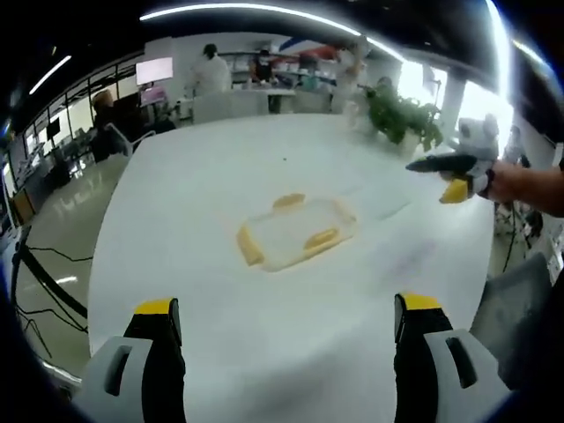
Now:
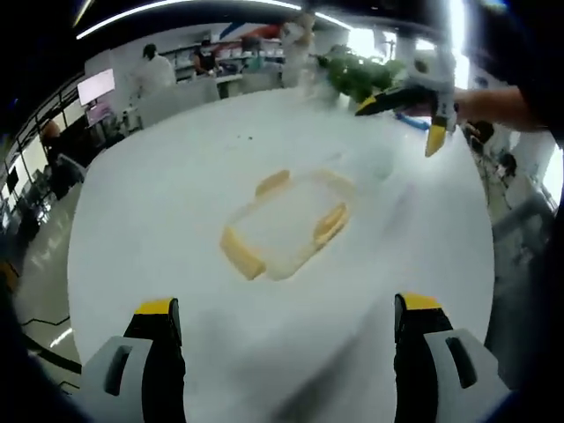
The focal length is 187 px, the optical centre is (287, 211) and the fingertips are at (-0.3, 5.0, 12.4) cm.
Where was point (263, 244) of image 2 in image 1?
[267, 243]
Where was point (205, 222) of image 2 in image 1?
[229, 218]
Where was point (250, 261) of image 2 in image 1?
[253, 253]
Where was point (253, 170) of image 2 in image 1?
[278, 187]
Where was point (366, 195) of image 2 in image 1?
[364, 227]
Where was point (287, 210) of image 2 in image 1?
[293, 224]
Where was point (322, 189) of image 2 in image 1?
[328, 215]
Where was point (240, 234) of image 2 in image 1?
[251, 232]
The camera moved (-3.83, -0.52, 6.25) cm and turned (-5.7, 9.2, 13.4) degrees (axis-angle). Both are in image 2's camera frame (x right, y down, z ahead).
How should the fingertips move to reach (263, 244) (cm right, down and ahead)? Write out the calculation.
Same point in image 1: (267, 243)
Lens distortion: small
Without the rotation = (267, 243) rotated by (5.7, -9.2, -13.4) degrees = (243, 232)
Shift in x = 243 - 263 = -20 px
Pixels from centre = 243 - 287 = -44 px
Depth = (focal length · move right - pixels from centre · move ahead) / shift = (187 · (-3.83) - (-44) · 6.25) / (-20) = (-716.21 - (-275)) / (-20) = -441.21 / (-20) = 22.1 cm
Right of the camera = (x - centre x) · depth / focal length = (263 - 287) · 22.1 / 187 = -2.8 cm
Down from the camera = (y - centre y) · depth / focal length = (244 - 211) · 22.1 / 187 = 3.9 cm
From the fingertips = (right, down, depth) - fingertips = (-2.8, 3.9, 22.1) - (-0.3, 5.0, 12.4) = (-2.5, -1.1, 9.7) cm
If I closed now, would that point be between the fingertips? no
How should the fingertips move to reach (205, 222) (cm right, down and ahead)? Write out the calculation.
Same point in image 1: (229, 218)
Lens distortion: too large to triangulate
Depth ≈ 23.6 cm
Right of the camera ≈ -11.0 cm
Down from the camera ≈ 1.4 cm
From the fingertips = (right, down, depth) - fingertips = (-11.0, 1.4, 23.6) - (-0.3, 5.0, 12.4) = (-10.7, -3.6, 11.2) cm
If I closed now, would that point be between the fingertips? no
